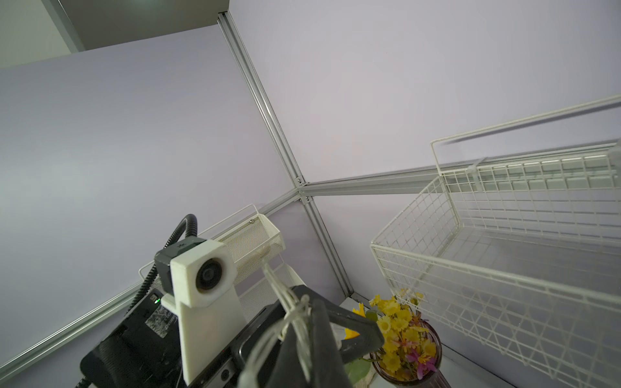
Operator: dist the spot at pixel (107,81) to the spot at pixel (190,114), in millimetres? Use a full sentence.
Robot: In the real scene, the spot at pixel (107,81) and the spot at pixel (190,114) are separated by 190 millimetres, point to point.
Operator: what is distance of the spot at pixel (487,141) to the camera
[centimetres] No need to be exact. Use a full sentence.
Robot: The estimated depth of the spot at pixel (487,141) from the camera is 26 centimetres.
